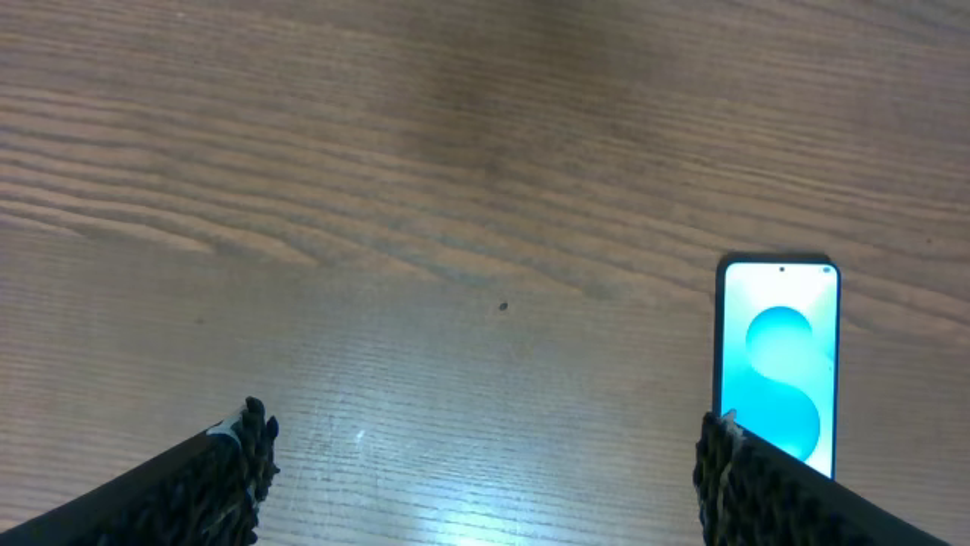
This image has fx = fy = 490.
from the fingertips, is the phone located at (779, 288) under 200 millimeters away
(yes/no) no
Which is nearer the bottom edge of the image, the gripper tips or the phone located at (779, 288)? the gripper tips
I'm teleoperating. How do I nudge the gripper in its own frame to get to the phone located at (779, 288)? 178 millimeters to the right / 68 millimeters down / 195 millimeters forward
